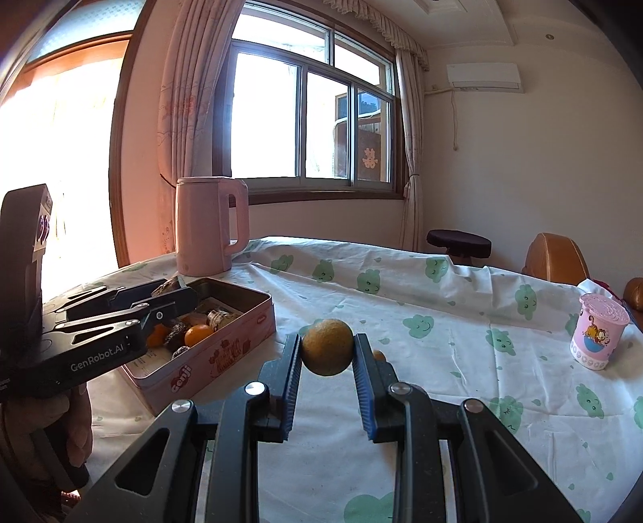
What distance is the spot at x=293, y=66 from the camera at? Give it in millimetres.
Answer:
approximately 1232 mm
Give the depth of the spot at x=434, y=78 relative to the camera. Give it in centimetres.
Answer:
approximately 181.5 cm
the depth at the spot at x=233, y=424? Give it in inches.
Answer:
approximately 2.3 in
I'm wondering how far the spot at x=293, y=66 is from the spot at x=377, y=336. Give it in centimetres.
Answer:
approximately 181.5 cm
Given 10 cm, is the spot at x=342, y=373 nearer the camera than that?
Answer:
no
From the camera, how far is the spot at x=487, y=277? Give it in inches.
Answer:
approximately 14.1 in
